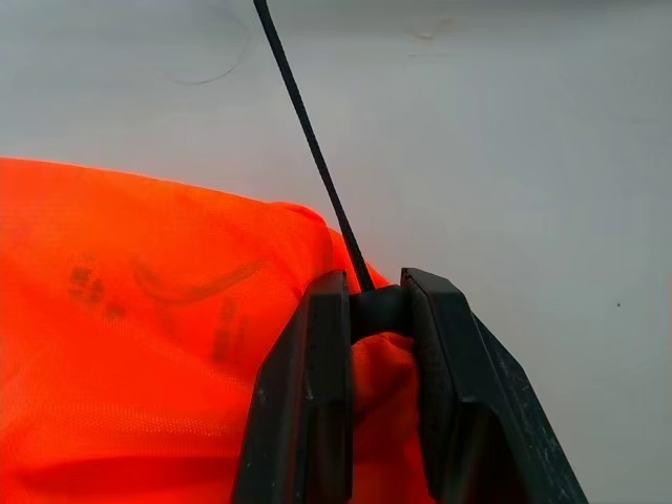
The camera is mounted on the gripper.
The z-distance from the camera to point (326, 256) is 104 millimeters.
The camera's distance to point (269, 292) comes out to 104 millimeters.
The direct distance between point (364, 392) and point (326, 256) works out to 37 millimeters.
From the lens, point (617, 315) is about 107 millimeters away.
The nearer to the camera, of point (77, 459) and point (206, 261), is point (77, 459).
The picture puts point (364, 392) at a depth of 80 millimeters.
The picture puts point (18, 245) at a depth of 128 millimeters.
